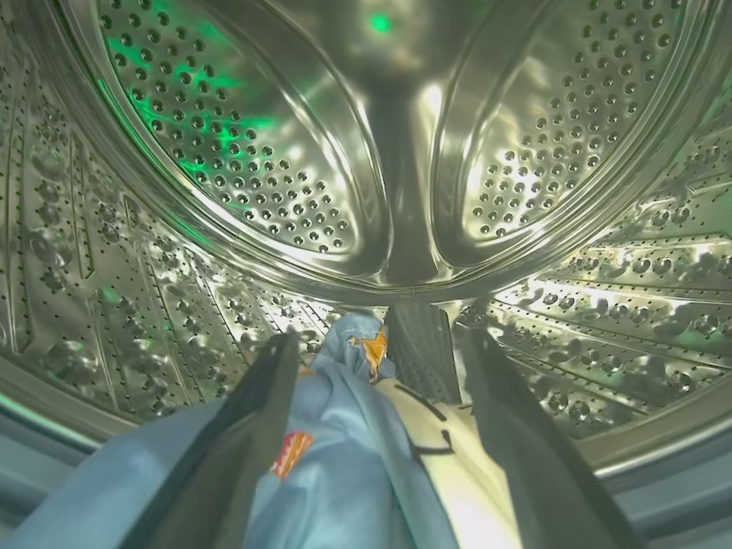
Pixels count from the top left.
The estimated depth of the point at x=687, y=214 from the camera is 28.3 cm.
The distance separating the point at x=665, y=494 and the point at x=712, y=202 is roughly 22.5 cm.
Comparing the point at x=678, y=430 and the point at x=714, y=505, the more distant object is the point at x=678, y=430.
